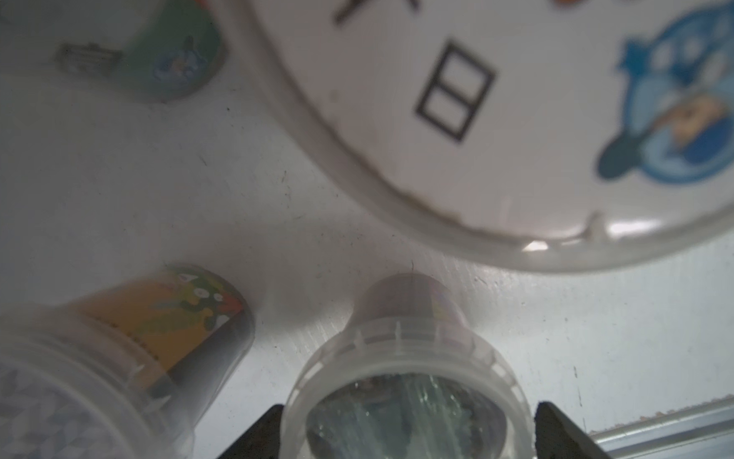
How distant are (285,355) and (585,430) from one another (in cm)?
16.2

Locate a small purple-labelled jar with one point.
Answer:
[402,398]

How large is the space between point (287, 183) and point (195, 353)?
64 millimetres

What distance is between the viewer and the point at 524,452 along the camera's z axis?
66 mm

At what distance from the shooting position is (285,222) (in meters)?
0.123

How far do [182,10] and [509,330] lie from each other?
0.518ft

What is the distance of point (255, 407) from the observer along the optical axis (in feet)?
0.483

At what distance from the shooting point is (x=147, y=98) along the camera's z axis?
4.42 inches

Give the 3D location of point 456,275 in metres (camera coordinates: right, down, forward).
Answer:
(0.040, 0.020, 0.120)

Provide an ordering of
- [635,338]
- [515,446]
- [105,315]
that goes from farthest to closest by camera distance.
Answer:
[635,338]
[105,315]
[515,446]

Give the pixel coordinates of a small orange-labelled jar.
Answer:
[160, 324]

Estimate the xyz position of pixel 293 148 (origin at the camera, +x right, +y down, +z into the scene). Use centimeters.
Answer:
(-2.7, -2.9, 11.5)

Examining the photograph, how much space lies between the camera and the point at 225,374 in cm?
11.2

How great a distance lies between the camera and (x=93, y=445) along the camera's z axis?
0.077 metres

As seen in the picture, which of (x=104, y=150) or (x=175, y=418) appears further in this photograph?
(x=104, y=150)

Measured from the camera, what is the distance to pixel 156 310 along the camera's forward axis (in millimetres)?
97

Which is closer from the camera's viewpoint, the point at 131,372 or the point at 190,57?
the point at 131,372

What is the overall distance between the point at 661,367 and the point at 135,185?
251mm

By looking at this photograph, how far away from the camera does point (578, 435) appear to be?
6.5 centimetres
